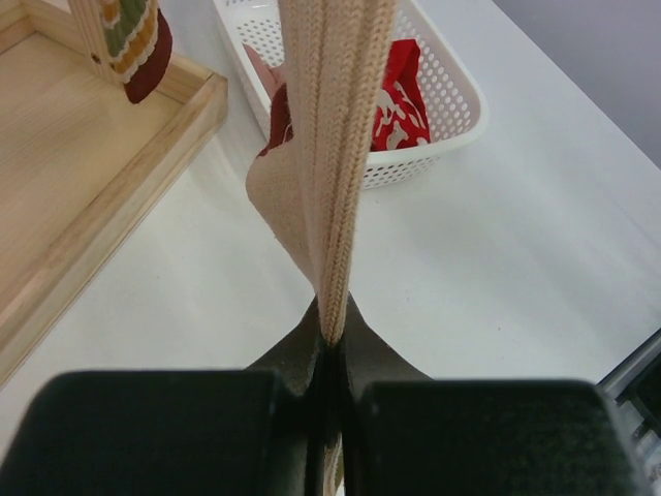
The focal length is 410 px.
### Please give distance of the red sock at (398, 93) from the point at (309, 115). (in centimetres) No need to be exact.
Somewhere around 40 centimeters.

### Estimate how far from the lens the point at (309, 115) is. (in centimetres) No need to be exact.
Roughly 8 centimeters.

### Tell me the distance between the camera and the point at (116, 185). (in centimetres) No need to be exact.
Depth: 31 centimeters.

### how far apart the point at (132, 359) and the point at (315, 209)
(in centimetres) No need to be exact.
It's about 28 centimeters.

